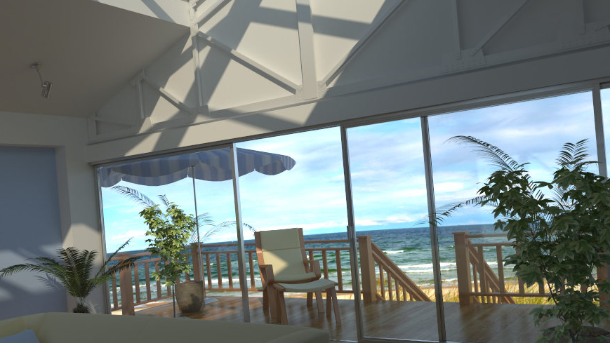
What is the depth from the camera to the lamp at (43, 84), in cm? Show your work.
Opposite edges: (37, 62), (49, 97)
Physical span across the view ≈ 36.8 cm
Apparent span = √((49 - 37)² + (97 - 62)²) = 37 px
Focal length ≈ 620 px
Depth = focal length × physical span / apparent span = 620 × 36.8 / 37 = 616.6 cm
